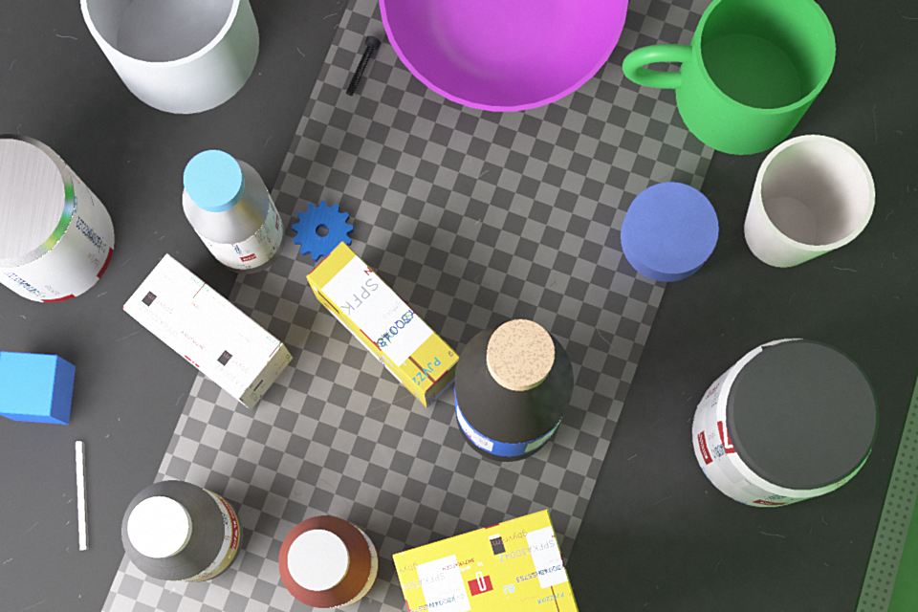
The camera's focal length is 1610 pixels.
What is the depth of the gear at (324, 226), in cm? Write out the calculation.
True span ≈ 3.6 cm
Opposite edges: (293, 241), (348, 215)
Span in pixels = sqrt((348 - 293)^2 + (241 - 215)^2) = 61 px
Depth = focal length * true span / span in pixels = 1610 * 3.6 / 61 = 95.0 cm
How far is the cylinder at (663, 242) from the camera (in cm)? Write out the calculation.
True span ≈ 5.8 cm
Opposite edges: (647, 276), (691, 187)
Span in pixels = sqrt((691 - 647)^2 + (276 - 187)^2) = 99 px
Depth = focal length * true span / span in pixels = 1610 * 5.8 / 99 = 94.3 cm
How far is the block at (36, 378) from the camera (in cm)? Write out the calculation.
True span ≈ 3.8 cm
Opposite edges: (33, 420), (38, 354)
Span in pixels = sqrt((38 - 33)^2 + (420 - 354)^2) = 66 px
Depth = focal length * true span / span in pixels = 1610 * 3.8 / 66 = 92.7 cm
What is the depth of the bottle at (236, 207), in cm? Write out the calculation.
True span ≈ 4.4 cm
Opposite edges: (198, 234), (266, 188)
Span in pixels = sqrt((266 - 198)^2 + (234 - 188)^2) = 82 px
Depth = focal length * true span / span in pixels = 1610 * 4.4 / 82 = 86.4 cm
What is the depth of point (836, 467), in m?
0.83
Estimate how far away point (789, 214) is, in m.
0.97
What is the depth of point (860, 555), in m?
0.93
